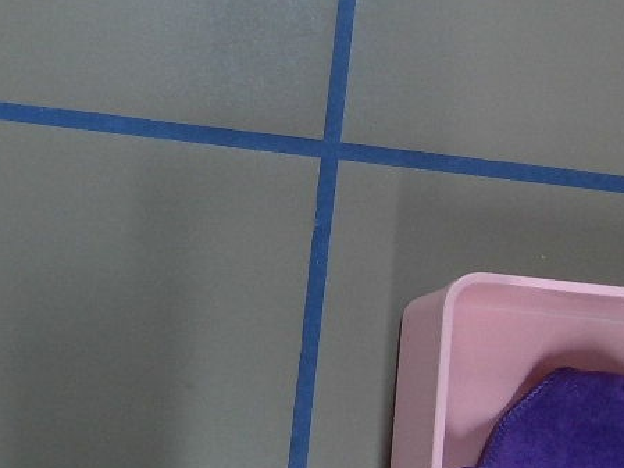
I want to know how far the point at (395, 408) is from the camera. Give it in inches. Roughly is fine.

14 inches.

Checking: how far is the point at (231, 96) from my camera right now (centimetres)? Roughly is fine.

36 centimetres.

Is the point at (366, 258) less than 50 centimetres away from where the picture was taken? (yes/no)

Yes.

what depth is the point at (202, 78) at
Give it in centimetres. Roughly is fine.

36 centimetres.

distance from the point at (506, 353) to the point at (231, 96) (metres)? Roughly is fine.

0.21 metres.

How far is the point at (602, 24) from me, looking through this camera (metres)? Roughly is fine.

0.39 metres.

